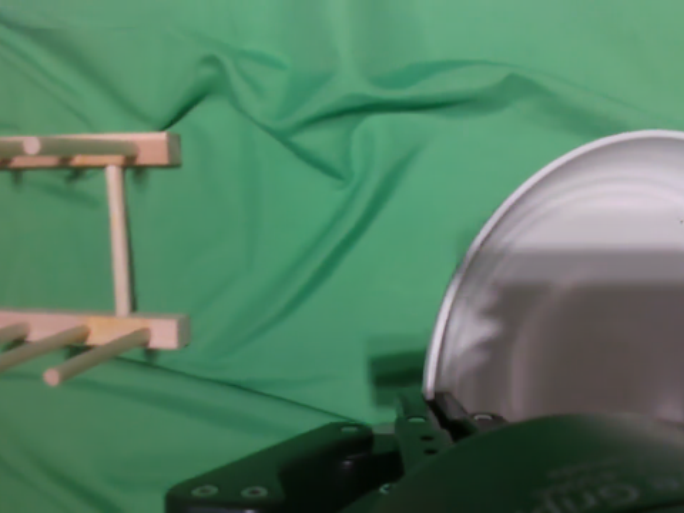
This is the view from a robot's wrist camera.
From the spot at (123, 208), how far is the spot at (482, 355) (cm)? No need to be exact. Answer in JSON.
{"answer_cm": 27}
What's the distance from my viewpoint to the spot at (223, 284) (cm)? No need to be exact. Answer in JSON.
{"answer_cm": 40}
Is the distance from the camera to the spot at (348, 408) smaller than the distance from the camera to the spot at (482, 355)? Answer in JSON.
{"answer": false}
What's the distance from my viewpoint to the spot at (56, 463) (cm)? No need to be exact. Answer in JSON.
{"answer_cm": 44}
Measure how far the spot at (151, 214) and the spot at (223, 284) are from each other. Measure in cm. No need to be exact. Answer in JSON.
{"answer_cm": 6}
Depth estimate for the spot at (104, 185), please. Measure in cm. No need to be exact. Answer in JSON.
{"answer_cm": 40}
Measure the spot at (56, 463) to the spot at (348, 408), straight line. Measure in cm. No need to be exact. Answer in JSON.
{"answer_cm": 21}
